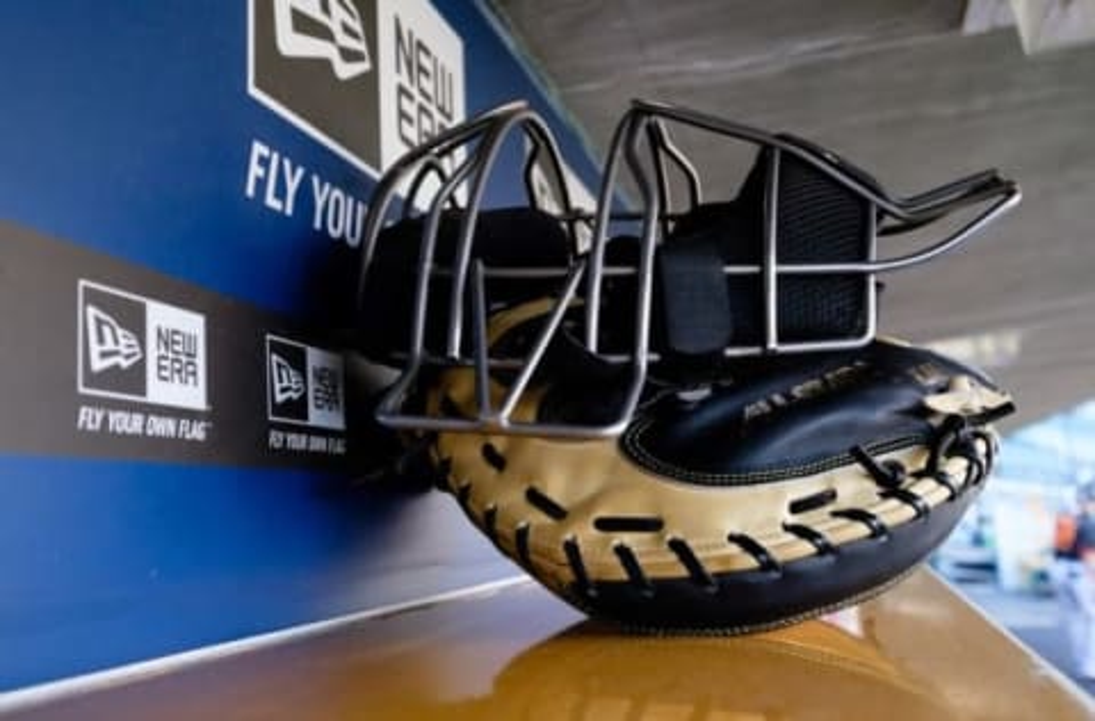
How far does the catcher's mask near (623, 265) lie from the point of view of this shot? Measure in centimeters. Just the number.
74.8
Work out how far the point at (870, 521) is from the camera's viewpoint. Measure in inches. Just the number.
29.7
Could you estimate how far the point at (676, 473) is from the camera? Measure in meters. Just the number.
0.761
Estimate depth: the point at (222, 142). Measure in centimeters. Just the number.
77.7
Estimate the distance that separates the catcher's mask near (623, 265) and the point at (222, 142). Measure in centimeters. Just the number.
19.2
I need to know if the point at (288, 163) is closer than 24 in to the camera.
No.
